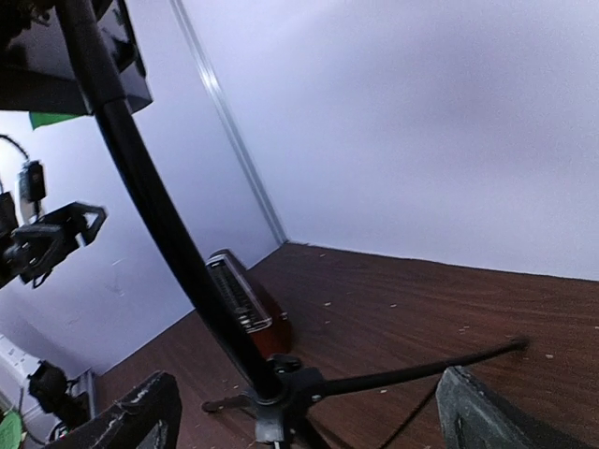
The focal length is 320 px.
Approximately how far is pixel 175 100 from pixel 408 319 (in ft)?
2.62

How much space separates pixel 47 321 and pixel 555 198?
1.10 m

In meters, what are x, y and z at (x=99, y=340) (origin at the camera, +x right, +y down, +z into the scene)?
(-0.554, 0.320, 0.701)

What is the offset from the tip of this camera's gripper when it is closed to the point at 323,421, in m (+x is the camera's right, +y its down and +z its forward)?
(0.024, 0.209, 0.272)

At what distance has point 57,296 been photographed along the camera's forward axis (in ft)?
2.08

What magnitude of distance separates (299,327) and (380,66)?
0.49m

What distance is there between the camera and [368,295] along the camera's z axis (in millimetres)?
586

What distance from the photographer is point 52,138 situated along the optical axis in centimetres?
61.0

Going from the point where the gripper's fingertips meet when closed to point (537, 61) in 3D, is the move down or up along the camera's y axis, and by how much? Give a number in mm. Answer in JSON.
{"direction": "up", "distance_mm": 262}

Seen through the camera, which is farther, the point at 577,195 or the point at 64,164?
the point at 64,164

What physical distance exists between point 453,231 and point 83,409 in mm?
858

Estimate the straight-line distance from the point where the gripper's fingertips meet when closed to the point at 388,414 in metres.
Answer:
0.32

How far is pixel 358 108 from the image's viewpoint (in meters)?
0.57

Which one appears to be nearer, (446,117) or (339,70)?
(446,117)

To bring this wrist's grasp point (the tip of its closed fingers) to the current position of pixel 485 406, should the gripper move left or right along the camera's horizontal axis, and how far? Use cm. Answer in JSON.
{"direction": "right", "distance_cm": 4.5}

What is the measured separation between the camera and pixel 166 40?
76.5 centimetres

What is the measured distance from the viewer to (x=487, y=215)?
1.533ft

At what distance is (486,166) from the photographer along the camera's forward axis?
432 mm

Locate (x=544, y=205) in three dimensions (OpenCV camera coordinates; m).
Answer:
(0.358, -0.025, 0.380)

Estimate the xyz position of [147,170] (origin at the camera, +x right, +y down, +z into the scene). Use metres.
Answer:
(-0.073, -0.024, 0.136)

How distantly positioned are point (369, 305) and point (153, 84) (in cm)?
78.4

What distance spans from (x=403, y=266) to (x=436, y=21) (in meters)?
0.46

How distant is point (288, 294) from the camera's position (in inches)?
27.52

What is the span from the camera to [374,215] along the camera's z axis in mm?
674

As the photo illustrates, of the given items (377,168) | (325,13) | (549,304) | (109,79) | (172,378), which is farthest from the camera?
(377,168)

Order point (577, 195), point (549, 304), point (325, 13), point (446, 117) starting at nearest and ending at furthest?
point (577, 195) < point (549, 304) < point (446, 117) < point (325, 13)
